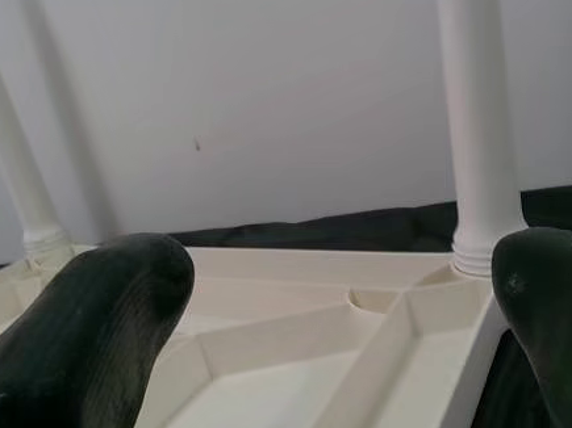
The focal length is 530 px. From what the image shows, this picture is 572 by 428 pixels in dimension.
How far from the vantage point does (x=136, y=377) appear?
7.8 centimetres

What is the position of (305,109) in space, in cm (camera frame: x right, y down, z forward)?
(2.0, -10.6, 53.8)

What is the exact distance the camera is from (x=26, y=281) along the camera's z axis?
1.860ft

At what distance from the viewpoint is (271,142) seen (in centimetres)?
56.0

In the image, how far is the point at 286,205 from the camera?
1.873ft

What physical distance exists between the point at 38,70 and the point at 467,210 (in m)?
0.544

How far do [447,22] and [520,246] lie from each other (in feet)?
0.738

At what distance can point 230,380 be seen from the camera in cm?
32.6

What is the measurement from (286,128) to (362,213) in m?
0.118

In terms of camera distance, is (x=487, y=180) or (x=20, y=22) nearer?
(x=487, y=180)

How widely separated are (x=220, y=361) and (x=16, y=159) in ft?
1.225

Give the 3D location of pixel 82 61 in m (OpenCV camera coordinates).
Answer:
(-0.234, -0.176, 0.613)

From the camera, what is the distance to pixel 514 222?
29.3 centimetres

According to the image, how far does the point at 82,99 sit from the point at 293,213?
0.287m

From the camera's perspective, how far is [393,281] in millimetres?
341

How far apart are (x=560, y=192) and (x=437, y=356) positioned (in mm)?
262

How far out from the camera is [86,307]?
6.8 cm

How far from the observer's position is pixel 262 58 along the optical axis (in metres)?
0.541

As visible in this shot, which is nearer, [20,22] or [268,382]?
[268,382]

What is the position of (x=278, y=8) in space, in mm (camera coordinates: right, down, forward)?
(-8, -203, 521)

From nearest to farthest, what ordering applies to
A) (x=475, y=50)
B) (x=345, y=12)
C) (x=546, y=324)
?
(x=546, y=324), (x=475, y=50), (x=345, y=12)

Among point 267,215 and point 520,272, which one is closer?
point 520,272

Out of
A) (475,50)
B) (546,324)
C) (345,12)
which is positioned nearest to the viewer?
(546,324)
